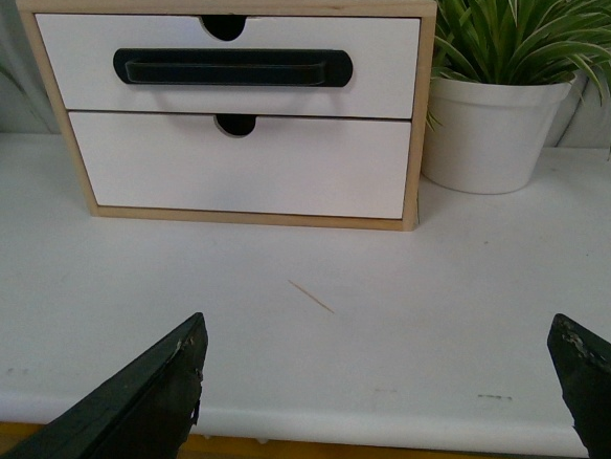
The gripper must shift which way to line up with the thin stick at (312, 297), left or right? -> Left.
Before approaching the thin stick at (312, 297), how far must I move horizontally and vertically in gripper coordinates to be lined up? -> Left by 1.1in and down by 5.9in.
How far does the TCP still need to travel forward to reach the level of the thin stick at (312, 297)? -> 7.6in.
